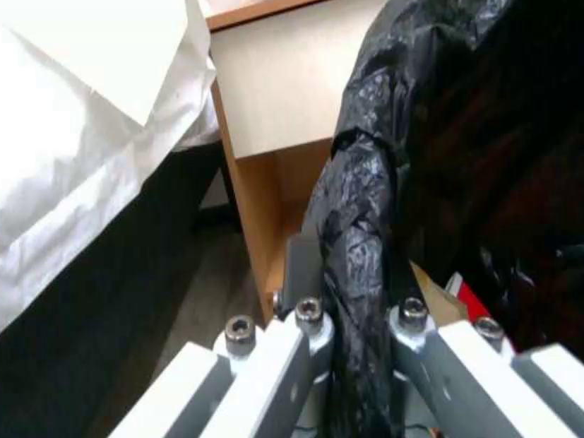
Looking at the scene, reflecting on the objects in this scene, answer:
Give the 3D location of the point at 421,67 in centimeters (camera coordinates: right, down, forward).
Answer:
(4.3, -3.7, 11.3)

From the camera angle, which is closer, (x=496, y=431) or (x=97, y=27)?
(x=496, y=431)

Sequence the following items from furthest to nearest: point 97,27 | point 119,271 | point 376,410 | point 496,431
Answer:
point 119,271
point 97,27
point 376,410
point 496,431

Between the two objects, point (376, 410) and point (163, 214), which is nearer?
point (376, 410)

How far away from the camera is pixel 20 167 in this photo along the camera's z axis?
256 mm

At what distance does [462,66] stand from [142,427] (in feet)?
0.417

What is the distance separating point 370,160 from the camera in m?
0.106

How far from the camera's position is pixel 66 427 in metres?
0.335

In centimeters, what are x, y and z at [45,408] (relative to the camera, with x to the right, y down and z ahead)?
(-22.1, 12.8, 31.5)

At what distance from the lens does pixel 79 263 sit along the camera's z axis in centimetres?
36.5

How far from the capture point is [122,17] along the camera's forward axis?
0.302 metres

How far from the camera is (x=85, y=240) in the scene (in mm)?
321

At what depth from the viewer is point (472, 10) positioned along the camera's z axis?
0.115 m

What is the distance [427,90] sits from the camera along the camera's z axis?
0.116m

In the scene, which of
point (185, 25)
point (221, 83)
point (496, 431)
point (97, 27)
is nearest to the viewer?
point (496, 431)

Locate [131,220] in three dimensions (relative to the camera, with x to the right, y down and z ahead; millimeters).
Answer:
(-209, 1, 461)

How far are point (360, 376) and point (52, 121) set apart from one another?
0.296 meters

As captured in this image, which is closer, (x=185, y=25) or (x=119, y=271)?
(x=185, y=25)

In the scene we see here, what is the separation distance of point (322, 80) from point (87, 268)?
1.168ft

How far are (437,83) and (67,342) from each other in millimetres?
374

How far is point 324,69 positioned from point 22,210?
15.16 inches

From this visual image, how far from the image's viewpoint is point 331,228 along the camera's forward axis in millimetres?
105

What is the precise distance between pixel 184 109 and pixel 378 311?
16.19 inches
